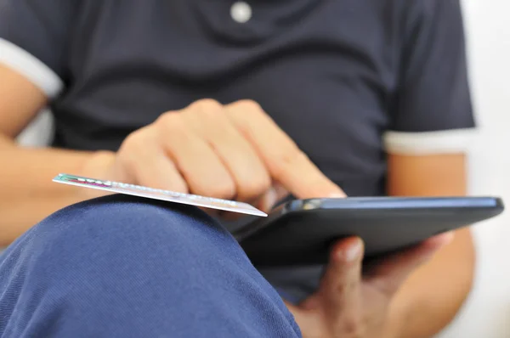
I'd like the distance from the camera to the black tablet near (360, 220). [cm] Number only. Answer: 31.7
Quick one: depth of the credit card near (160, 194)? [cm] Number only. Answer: 26.9
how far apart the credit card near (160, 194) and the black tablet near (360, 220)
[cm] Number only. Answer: 10.3
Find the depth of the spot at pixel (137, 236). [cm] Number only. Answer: 25.8
